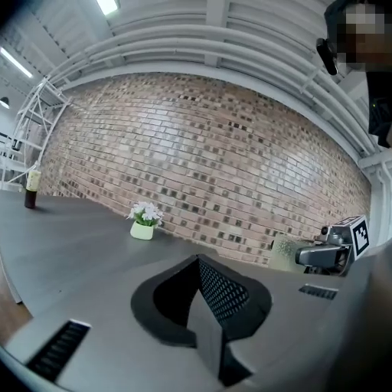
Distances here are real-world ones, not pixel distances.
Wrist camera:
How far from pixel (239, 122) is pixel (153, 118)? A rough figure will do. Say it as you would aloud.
Seven hundred sixty-five millimetres
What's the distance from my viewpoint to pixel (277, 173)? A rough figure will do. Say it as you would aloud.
Eight hundred thirty-seven millimetres
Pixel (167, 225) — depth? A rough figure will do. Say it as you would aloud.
Eight hundred twenty-nine millimetres
